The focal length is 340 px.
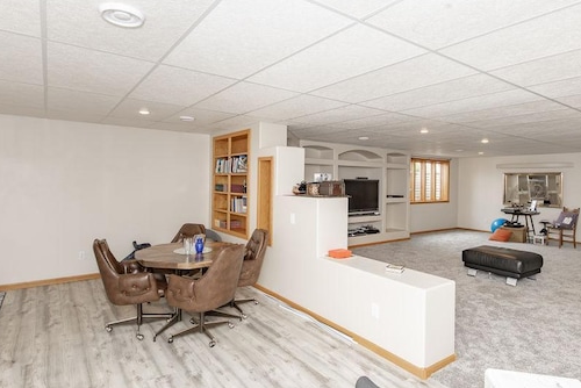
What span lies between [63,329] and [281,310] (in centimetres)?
230

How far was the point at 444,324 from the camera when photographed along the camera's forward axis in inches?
115

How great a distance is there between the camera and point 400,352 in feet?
9.64

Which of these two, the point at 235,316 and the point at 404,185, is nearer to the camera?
the point at 235,316

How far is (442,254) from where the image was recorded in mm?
7099

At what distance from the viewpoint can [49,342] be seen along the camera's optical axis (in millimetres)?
3277

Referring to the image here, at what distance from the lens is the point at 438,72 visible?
2.50 meters

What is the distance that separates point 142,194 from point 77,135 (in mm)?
1265

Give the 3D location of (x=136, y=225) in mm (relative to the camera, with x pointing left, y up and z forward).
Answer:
(2482, -510, 5546)

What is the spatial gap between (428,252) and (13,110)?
7460 millimetres

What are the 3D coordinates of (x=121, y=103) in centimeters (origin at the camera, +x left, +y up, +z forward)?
(183, 98, 368)

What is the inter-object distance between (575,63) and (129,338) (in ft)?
14.1

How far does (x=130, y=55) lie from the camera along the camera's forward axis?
223 cm

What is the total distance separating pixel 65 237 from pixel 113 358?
279 centimetres

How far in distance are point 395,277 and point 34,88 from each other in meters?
3.73

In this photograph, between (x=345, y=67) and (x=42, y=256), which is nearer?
(x=345, y=67)

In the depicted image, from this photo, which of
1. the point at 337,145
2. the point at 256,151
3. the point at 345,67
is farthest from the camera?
the point at 337,145

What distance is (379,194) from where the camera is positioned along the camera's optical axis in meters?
8.42

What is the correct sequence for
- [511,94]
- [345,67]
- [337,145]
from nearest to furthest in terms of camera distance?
[345,67] → [511,94] → [337,145]

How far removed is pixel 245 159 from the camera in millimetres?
5133

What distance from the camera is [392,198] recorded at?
8.78 m

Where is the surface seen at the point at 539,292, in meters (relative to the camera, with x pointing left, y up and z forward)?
(-3.48, -1.36, 4.80)

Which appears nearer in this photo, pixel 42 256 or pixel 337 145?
pixel 42 256
